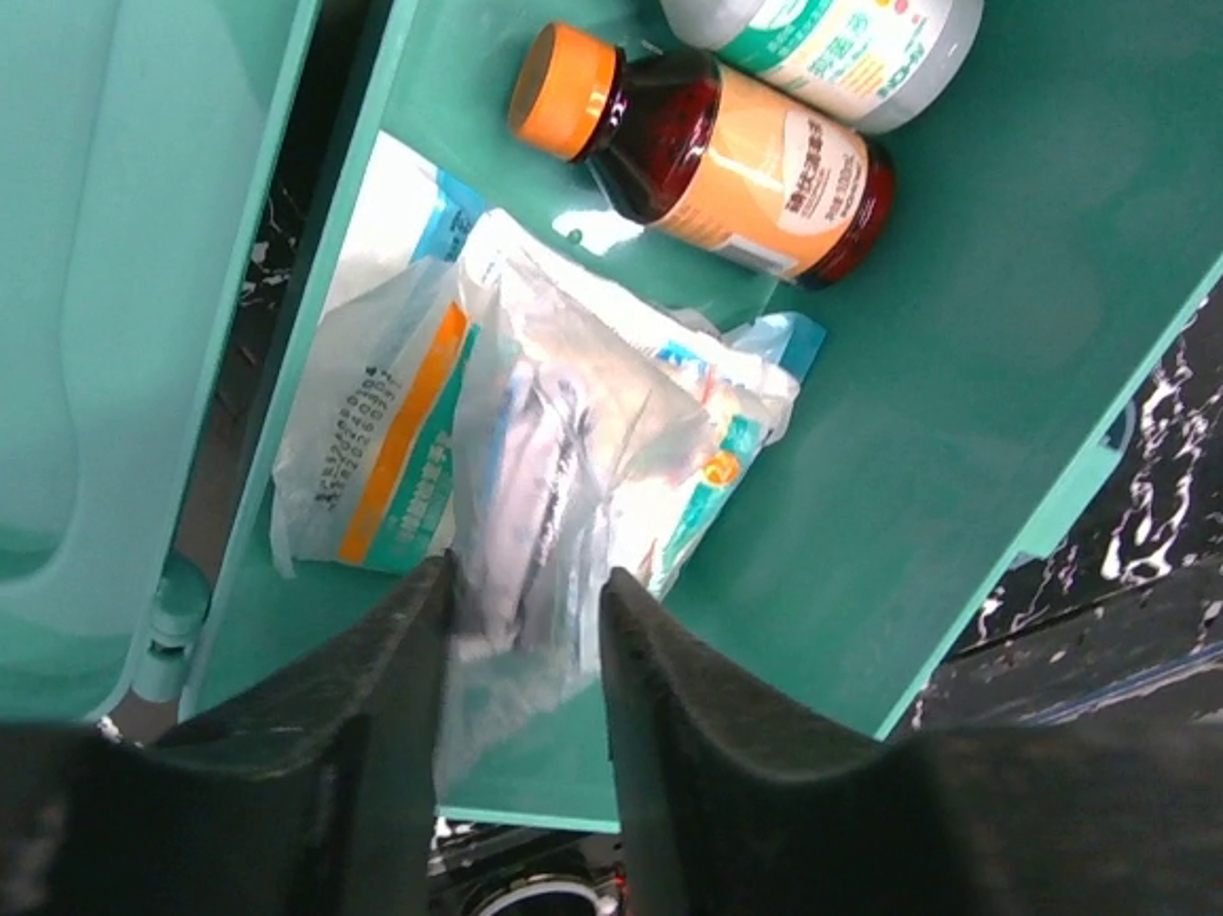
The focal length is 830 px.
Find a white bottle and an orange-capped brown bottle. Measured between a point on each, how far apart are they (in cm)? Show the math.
White bottle: at (862, 37), depth ≈ 19.4 cm
Orange-capped brown bottle: at (699, 149), depth ≈ 19.9 cm
Gap in the image plane ≈ 4.6 cm
Depth gap = 19.9 − 19.4 = 0.5 cm
Total distance = √(gap in the image plane² + depth gap²) = √(4.6² + 0.5²) = 4.6 cm
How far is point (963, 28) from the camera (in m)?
0.199
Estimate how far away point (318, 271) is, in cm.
11.6
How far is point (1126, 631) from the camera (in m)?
0.412
